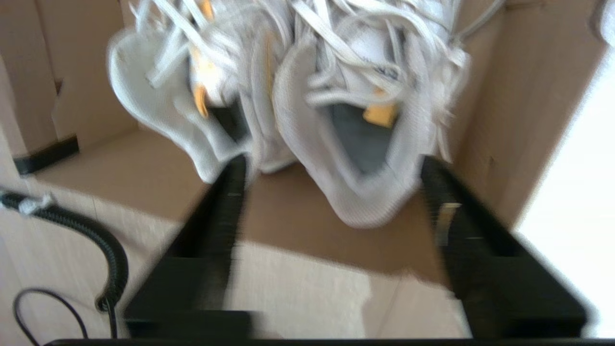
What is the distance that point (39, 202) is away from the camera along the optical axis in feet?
1.308

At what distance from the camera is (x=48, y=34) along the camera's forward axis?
0.227 meters

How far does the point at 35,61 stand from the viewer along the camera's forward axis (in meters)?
0.217

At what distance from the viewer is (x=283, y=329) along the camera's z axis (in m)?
0.459

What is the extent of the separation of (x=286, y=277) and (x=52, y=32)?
13.52 inches

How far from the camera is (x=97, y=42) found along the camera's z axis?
0.846 feet

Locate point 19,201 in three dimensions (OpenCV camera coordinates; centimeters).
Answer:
(-37.7, 3.6, 39.9)

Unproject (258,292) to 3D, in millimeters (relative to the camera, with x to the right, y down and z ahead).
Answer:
(-71, 167, 434)

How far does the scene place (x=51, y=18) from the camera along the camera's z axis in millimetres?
229

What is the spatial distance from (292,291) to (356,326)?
0.101 m

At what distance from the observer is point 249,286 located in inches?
17.02

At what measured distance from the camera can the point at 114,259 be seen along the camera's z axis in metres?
0.365

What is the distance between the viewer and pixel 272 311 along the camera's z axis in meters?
0.446

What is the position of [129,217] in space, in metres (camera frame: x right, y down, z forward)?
(-0.237, 0.058, 0.406)
